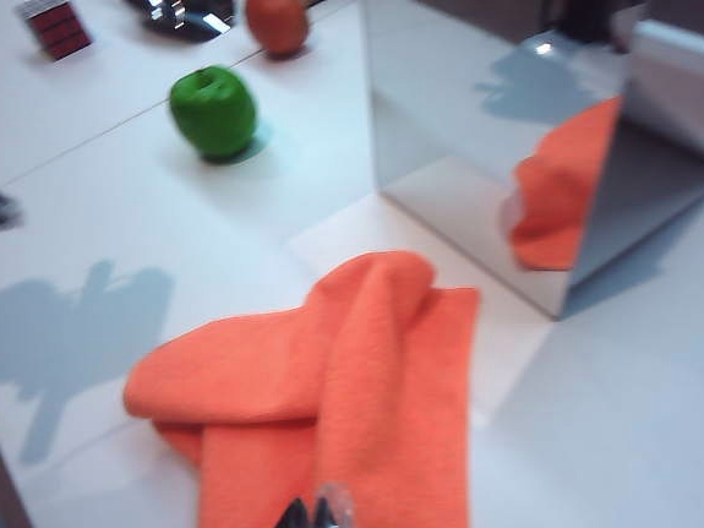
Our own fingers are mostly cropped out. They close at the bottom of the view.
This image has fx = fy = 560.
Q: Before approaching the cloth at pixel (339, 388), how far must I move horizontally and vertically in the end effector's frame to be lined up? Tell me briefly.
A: Shift 0.9 centimeters left and 13.0 centimeters down.
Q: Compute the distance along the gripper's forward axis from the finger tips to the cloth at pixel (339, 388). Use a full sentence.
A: In the gripper's forward direction, the gap from the tips to the cloth at pixel (339, 388) measures 17.8 centimeters.
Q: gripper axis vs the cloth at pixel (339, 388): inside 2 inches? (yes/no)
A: no
